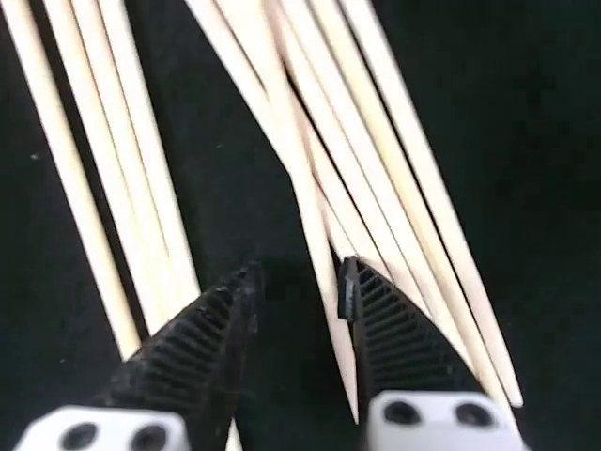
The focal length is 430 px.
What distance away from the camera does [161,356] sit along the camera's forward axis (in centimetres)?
9.2

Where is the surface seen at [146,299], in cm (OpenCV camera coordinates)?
(-4.3, 2.3, 12.4)

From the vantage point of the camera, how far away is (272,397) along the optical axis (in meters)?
0.137

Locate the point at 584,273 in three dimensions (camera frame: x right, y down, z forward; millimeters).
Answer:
(91, 17, 134)

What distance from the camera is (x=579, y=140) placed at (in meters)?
0.123

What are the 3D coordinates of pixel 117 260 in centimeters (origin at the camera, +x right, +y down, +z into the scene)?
(-5.1, 1.2, 12.2)

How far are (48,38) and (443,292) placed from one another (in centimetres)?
12.7

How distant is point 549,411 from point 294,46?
145mm

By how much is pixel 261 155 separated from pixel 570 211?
9.4cm

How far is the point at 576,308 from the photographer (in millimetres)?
137

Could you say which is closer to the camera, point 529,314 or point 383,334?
point 383,334

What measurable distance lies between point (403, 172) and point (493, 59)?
0.125 ft

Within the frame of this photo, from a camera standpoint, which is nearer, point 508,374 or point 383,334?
point 383,334

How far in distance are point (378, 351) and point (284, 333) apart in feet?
0.144

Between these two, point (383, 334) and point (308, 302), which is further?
point (308, 302)

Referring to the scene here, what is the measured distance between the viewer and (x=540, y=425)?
0.148 meters

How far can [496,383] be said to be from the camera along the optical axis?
0.139 meters

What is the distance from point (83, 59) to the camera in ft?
0.348

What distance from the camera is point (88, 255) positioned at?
0.392 ft

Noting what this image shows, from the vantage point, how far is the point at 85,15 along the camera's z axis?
10.3 cm
